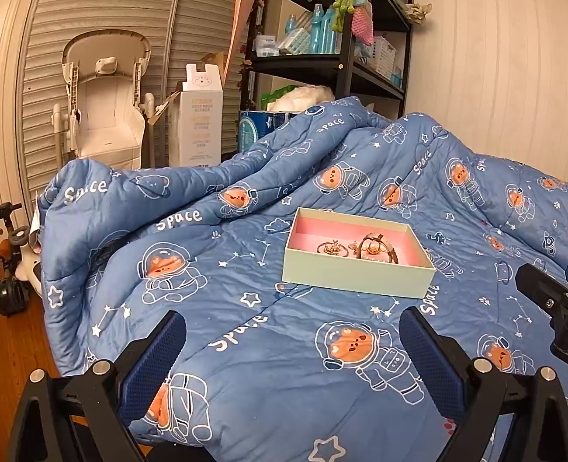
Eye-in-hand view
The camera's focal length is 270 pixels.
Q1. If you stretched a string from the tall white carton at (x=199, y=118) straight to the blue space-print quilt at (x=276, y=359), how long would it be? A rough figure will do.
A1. Around 619 mm, point to point.

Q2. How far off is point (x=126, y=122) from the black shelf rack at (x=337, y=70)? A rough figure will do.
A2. About 1057 mm apart.

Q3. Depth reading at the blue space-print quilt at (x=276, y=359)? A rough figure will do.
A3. About 220 mm.

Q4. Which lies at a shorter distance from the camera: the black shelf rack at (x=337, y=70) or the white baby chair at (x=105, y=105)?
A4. The black shelf rack is nearer.

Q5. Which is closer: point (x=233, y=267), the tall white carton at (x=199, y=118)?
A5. Point (x=233, y=267) is nearer.

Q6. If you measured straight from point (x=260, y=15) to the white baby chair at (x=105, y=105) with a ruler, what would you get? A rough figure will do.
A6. Roughly 1364 mm in a straight line.

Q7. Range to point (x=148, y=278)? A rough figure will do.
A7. Depth: 294 mm.

